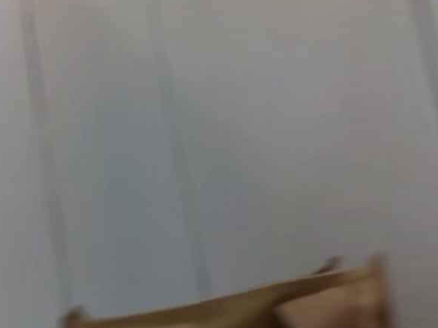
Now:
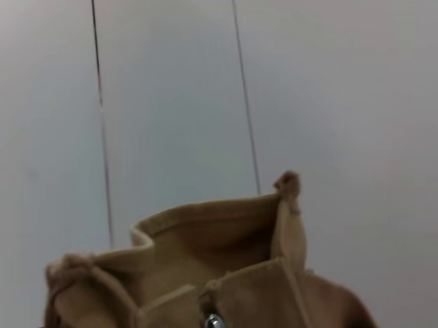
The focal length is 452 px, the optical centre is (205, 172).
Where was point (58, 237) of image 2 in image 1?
[11, 265]
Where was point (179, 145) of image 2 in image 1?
[116, 166]
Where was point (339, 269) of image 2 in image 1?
[261, 269]
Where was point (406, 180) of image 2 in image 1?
[305, 189]
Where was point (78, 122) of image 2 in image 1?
[19, 152]
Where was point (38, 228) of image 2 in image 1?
out of view
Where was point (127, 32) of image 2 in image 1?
[56, 61]
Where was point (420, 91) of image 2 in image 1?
[308, 112]
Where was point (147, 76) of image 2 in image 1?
[80, 102]
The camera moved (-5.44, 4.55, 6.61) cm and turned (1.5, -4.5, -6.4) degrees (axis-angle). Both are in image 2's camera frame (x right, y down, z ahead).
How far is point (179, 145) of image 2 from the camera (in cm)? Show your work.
Same point in image 1: (116, 166)
Lens distortion: small
With the camera's turn undone = (116, 166) rotated by (-1.5, 4.5, 6.4) degrees = (153, 170)
Shift in x = 153 - 179 = -26 px
Pixels from centre = 153 - 205 = -52 px
Depth = (focal length · move right - pixels from centre · move ahead) / shift = (452 · (-5.44) - (-52) · 6.61) / (-26) = (-2458.88 - (-343.72)) / (-26) = -2115.16 / (-26) = 81.4 cm
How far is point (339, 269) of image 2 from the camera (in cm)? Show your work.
Same point in image 1: (261, 269)
Lens distortion: small
With the camera's turn undone = (261, 269) rotated by (-1.5, 4.5, 6.4) degrees = (286, 290)
Shift in x = 286 - 339 = -53 px
Pixels from centre = 286 - 205 = 81 px
Depth = (focal length · move right - pixels from centre · move ahead) / shift = (452 · (-5.44) - 81 · 6.61) / (-53) = (-2458.88 - 535.41) / (-53) = -2994.29 / (-53) = 56.5 cm
